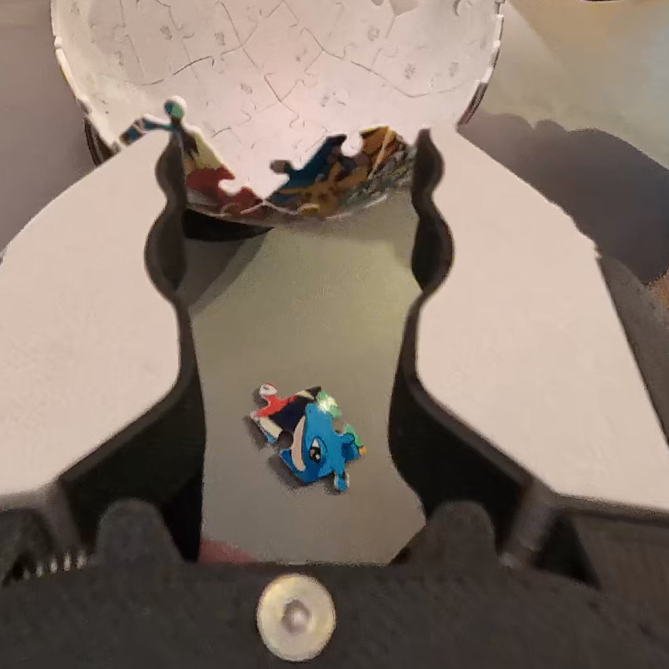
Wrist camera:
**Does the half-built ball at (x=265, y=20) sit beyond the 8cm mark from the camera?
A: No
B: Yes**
B

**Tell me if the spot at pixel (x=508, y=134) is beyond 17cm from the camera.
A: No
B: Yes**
B

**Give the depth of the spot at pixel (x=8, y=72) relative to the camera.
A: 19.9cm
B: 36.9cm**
A

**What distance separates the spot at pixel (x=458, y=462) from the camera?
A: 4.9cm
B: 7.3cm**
B

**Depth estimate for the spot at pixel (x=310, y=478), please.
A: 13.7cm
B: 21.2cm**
B

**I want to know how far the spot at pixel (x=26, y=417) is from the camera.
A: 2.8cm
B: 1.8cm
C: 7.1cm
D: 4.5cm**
C

